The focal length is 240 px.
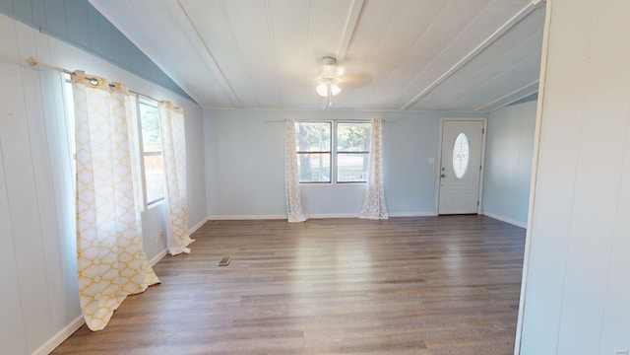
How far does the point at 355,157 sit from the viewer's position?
5117mm

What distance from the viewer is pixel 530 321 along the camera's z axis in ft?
4.85

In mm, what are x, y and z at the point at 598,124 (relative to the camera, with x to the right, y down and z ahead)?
(1306, -242, 1111)

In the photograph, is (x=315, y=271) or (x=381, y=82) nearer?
(x=315, y=271)

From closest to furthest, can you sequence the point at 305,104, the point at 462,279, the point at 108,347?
the point at 108,347
the point at 462,279
the point at 305,104

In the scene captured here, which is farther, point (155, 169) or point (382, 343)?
point (155, 169)

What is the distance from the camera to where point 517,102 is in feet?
14.9

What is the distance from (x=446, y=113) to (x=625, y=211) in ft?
15.1

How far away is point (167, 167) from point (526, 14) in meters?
4.14

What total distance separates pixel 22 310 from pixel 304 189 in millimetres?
3949

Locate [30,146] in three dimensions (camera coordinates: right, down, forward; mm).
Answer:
(-1876, -204, 1591)

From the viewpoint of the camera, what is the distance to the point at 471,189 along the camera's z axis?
5309 mm

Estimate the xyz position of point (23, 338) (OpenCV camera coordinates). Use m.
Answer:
(-1.85, 1.02, 1.53)

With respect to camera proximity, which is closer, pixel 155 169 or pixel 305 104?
pixel 155 169

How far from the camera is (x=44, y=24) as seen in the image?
1686mm

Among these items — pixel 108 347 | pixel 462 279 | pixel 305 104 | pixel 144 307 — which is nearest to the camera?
pixel 108 347

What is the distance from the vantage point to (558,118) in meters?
1.29

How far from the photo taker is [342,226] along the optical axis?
453cm

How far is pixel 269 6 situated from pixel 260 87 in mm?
1763

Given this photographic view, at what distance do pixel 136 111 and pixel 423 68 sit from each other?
11.6ft

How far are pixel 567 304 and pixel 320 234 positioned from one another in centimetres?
311

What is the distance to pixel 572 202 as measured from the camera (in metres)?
1.23

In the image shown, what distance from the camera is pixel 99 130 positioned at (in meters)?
2.03
